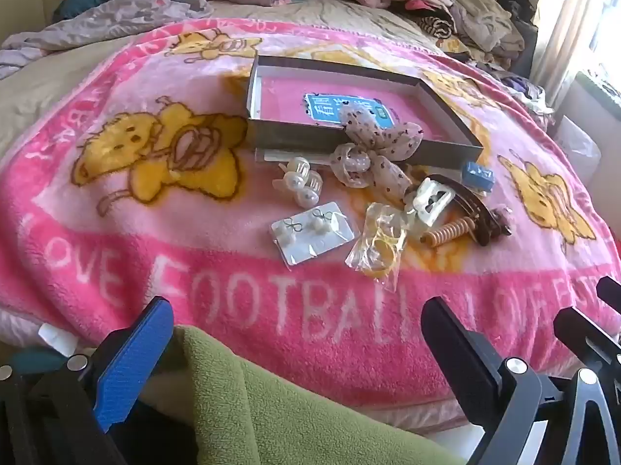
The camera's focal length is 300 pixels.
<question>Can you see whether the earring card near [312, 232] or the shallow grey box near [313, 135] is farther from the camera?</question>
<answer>The shallow grey box.</answer>
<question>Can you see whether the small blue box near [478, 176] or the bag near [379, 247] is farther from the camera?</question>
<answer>The small blue box.</answer>
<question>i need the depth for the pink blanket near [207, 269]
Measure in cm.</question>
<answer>23.3 centimetres.</answer>
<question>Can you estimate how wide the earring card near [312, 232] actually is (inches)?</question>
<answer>1.6 inches.</answer>
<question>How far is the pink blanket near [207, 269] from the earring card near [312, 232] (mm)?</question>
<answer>93 millimetres.</answer>
